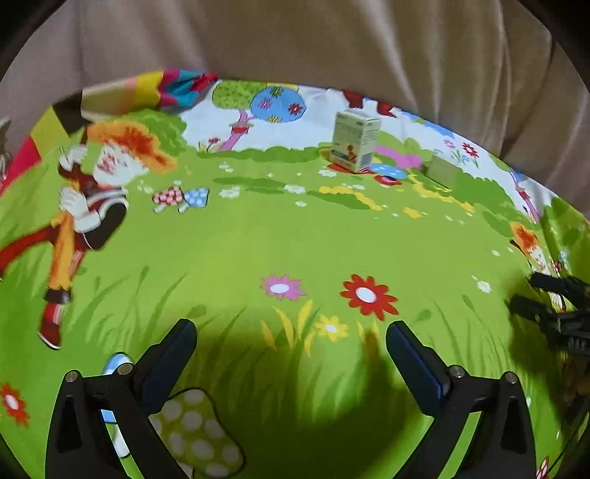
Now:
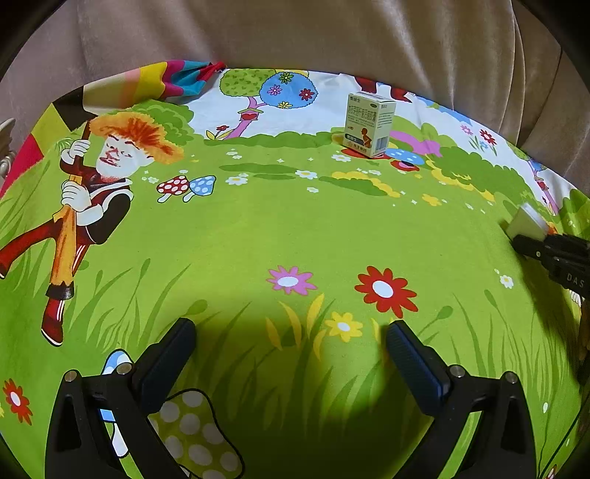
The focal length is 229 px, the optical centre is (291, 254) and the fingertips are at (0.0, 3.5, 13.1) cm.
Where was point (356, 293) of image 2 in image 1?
[342, 298]
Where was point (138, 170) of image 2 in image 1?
[133, 179]
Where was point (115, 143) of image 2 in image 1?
[111, 151]
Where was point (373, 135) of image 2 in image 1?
[358, 151]
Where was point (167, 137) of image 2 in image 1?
[161, 148]
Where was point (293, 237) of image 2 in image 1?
[283, 248]
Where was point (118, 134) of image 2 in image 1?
[114, 142]
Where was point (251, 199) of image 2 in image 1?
[243, 212]
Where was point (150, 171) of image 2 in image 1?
[145, 181]
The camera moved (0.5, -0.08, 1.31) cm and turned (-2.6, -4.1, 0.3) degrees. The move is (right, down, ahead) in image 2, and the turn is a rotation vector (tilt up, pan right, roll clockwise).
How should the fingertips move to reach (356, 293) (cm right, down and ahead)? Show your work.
In image 1: (342, 298)
Lens distortion: small
Without the rotation = (342, 298) rotated by (2.6, 4.1, -0.3) degrees = (359, 288)
Shift in y = 288 - 293 = -5 px, too small to triangulate
Depth by eye ≈ 12.8 cm
Right of the camera ≈ 3.8 cm
Down from the camera ≈ 2.3 cm
Offset = (right, down, depth) - fingertips = (3.8, 2.3, 12.8) - (0.0, 3.5, 13.1) = (3.8, -1.2, -0.3) cm
Between the fingers? maybe
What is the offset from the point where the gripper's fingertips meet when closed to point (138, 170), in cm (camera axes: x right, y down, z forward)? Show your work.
In image 1: (133, 179)
Lens distortion: large, but it has little effect on this depth
Without the rotation = (133, 179) rotated by (2.6, 4.1, -0.3) degrees = (153, 172)
Shift in x = 153 - 138 = 15 px
Pixels from centre = 153 - 291 = -138 px
Depth = (focal length * move right - pixels from centre * move ahead) / shift = (229 * 0.5 - (-138) * 1.31) / 15 = (114.5 - (-180.78)) / 15 = 295.28 / 15 = 19.7 cm
Right of the camera ≈ -16.8 cm
Down from the camera ≈ -9.2 cm
Offset = (right, down, depth) - fingertips = (-16.8, -9.2, 19.7) - (0.0, 3.5, 13.1) = (-16.8, -12.7, 6.6) cm
Between the fingers? no
